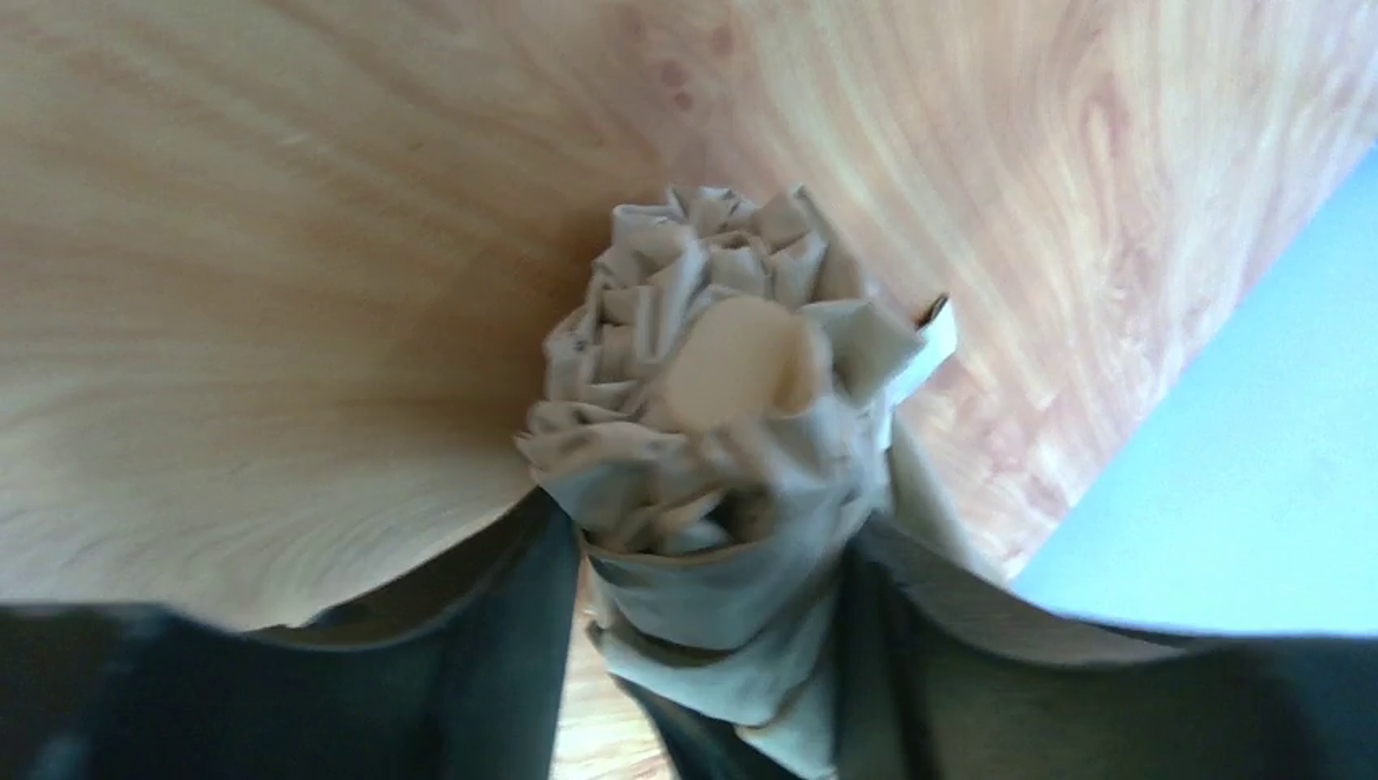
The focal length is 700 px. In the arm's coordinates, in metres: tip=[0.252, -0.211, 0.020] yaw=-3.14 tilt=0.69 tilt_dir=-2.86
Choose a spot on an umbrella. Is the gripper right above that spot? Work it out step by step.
Umbrella: at (715, 439)
Going straight down, the gripper lands at: (643, 429)
Gap right in the image ≈ -0.018 m (measured in the arm's xy plane; from this camera angle, the point appears right of the landing spot)
Gap up in the image ≈ 0.043 m
Image right, in the arm's axes = (cos(yaw), sin(yaw)) = (cos(-3.14), sin(-3.14)) = (-1.000, -0.002)
Image up, in the arm's axes = (-sin(yaw), cos(yaw)) = (0.002, -1.000)
Move = gap right * image right + gap up * image up = -0.018 * (-1.000, -0.002) + 0.043 * (0.002, -1.000) = (0.018, -0.043) m
Goal = tip + move = (0.252, -0.211) + (0.018, -0.043) = (0.270, -0.254) m
Length of the move = sqrt(0.018^2 + (-0.043)^2) = 0.047 m
Lined up (within 0.02 m)? 0.047 >= 0.02, so no
